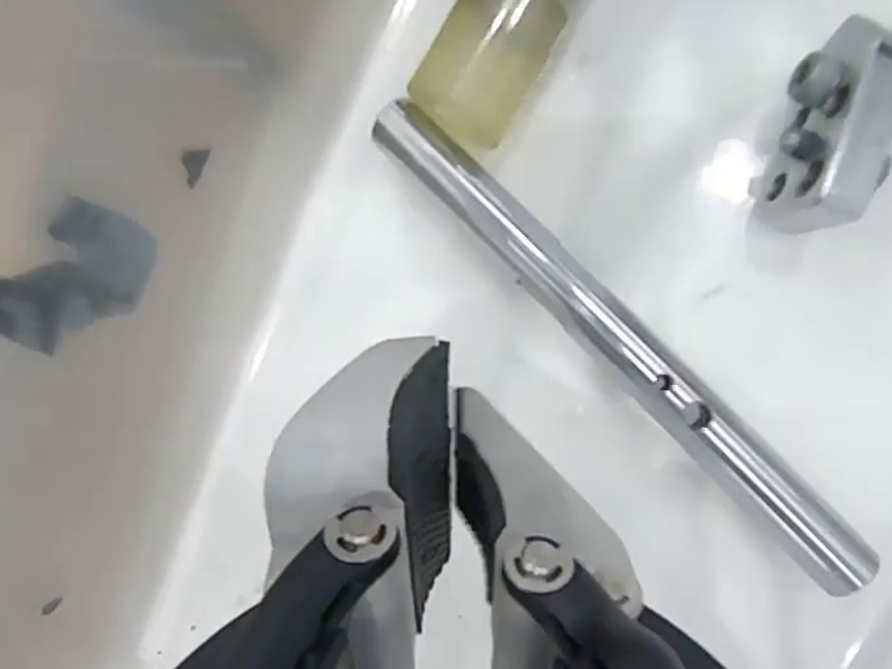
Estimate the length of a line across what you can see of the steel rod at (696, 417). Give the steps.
Real span ≈ 15.6 cm
Edge pixels: (385, 106), (865, 586)
Apparent span = √((865 - 385)² + (586 - 106)²) = 679 px
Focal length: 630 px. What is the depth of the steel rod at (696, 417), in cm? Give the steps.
Depth = focal length · real span / apparent span = 630 · 15.6 / 679 = 14.5 cm
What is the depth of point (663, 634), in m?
0.08
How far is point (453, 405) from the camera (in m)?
0.12
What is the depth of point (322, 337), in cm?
16.6
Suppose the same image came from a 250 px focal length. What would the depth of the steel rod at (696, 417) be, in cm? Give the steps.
Depth = focal length · real span / apparent span = 250 · 15.6 / 679 = 5.7 cm
